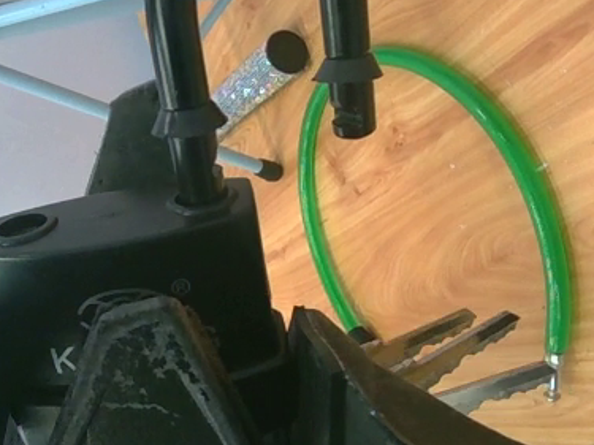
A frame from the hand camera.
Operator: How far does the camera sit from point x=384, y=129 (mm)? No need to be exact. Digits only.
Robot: 513
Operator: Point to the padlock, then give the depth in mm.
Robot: x=122, y=252, 112 mm
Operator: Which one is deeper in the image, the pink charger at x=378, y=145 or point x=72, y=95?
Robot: not in this picture
